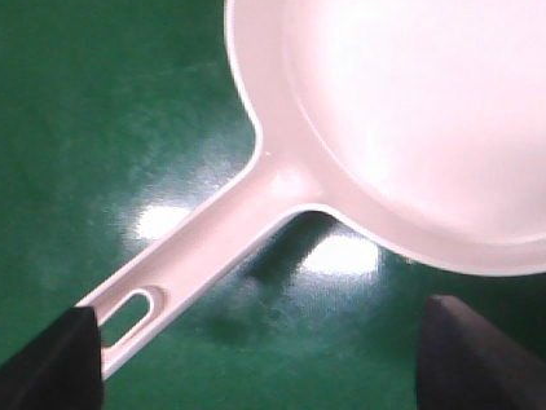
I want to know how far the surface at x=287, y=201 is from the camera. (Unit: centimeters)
26.6
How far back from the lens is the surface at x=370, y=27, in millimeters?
324
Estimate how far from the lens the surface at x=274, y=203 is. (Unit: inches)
10.4
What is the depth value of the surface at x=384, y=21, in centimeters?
32.2
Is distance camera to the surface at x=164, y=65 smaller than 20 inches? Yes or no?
yes
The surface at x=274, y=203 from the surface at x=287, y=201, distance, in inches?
0.2
